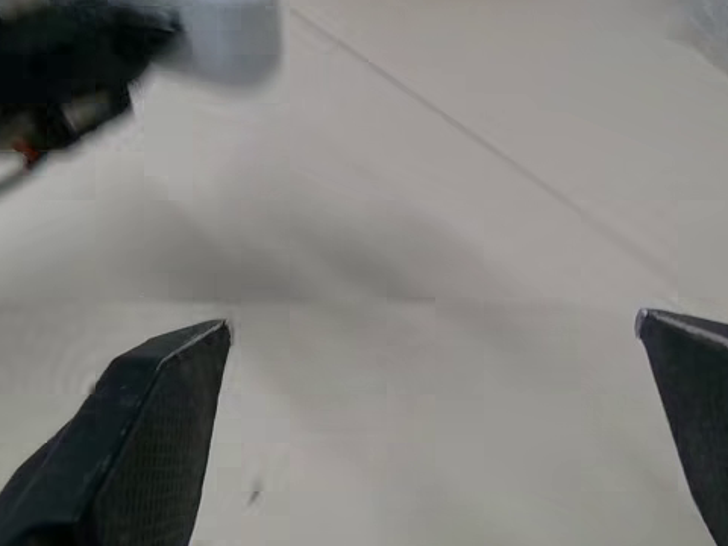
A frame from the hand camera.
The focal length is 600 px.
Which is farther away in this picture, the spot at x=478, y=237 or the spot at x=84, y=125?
spot at x=478, y=237
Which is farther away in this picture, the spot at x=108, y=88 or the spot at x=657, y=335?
spot at x=108, y=88
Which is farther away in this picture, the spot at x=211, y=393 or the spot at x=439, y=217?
spot at x=439, y=217
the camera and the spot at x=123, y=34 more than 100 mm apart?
Yes.
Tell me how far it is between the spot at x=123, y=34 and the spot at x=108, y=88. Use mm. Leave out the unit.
24
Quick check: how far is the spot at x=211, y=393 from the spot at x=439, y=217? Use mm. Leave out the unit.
225
